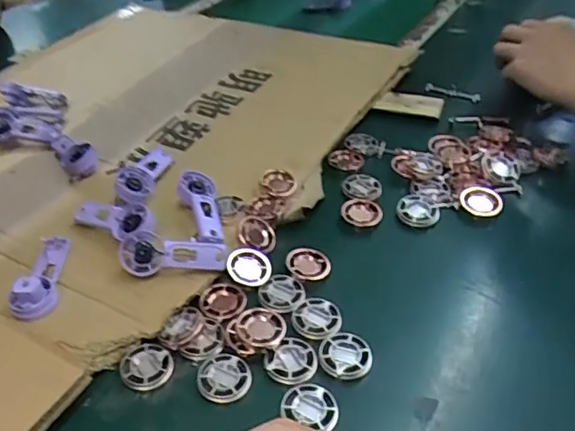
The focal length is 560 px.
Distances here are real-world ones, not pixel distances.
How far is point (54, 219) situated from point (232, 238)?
0.642 feet

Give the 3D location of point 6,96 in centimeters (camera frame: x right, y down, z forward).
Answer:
(-37.8, -16.1, 73.7)

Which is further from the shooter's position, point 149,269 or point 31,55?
point 31,55

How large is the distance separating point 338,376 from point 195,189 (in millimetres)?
241

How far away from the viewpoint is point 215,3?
1.102 meters

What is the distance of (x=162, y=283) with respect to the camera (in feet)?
1.613

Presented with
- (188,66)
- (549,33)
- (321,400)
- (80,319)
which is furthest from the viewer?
(188,66)

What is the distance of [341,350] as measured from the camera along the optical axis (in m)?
0.445

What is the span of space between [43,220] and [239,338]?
274 millimetres

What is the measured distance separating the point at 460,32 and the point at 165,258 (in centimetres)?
71.2

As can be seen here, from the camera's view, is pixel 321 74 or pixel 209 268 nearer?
pixel 209 268

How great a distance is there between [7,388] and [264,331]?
0.193m

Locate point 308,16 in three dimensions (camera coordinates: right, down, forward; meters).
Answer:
(0.038, -0.373, 1.059)

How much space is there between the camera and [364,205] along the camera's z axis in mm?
581

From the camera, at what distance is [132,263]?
493 millimetres

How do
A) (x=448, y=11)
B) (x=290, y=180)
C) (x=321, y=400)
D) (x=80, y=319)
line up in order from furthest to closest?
(x=448, y=11), (x=290, y=180), (x=80, y=319), (x=321, y=400)

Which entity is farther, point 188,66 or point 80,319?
point 188,66

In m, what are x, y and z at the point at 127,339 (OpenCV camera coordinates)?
(-0.129, 0.101, 0.449)

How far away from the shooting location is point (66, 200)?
602 millimetres

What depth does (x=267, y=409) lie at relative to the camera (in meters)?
0.416

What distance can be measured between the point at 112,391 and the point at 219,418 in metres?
0.085

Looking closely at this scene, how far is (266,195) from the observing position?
0.576 meters

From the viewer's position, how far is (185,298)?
0.484 m
